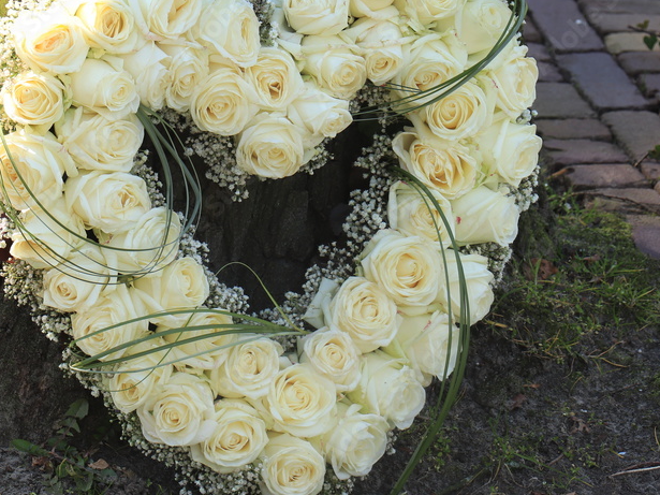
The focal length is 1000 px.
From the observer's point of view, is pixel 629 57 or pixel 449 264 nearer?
pixel 449 264

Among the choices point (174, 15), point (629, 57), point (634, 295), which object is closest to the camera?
point (174, 15)

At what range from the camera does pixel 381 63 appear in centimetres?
202

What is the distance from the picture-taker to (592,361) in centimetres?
254

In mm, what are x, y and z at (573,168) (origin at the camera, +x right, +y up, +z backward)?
(793, 259, -3284)

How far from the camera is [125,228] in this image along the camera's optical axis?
186 cm

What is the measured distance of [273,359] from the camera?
6.51ft

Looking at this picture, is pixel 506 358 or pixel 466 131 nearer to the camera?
pixel 466 131

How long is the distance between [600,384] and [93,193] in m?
1.36

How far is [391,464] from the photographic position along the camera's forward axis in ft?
7.49

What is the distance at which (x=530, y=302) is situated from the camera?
2604mm

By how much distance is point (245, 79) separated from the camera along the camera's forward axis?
6.21 ft

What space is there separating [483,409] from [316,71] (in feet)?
3.12

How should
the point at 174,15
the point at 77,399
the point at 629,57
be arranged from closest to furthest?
the point at 174,15 < the point at 77,399 < the point at 629,57

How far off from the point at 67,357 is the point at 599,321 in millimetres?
1387

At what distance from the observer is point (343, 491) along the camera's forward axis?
2.13 m

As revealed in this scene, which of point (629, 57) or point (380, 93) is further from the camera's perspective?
point (629, 57)

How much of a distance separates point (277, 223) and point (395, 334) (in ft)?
1.36

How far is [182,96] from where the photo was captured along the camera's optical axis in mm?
1876

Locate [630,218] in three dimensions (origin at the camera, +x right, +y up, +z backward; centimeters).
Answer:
(91, 9, -306)

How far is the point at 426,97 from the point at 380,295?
0.42 m

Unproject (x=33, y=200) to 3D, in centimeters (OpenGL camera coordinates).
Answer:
(-54, 9, -181)

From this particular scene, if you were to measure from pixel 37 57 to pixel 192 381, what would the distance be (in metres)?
0.68
